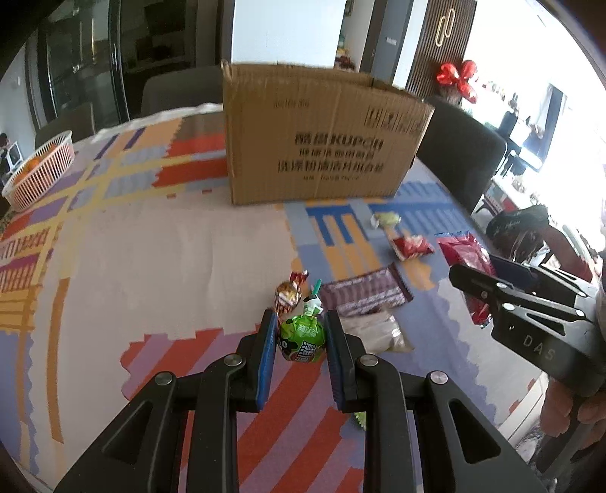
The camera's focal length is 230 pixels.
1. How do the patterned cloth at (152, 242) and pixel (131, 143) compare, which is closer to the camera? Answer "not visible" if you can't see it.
The patterned cloth at (152, 242).
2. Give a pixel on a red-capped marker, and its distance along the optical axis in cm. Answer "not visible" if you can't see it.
not visible
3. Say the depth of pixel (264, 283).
21.1 centimetres.
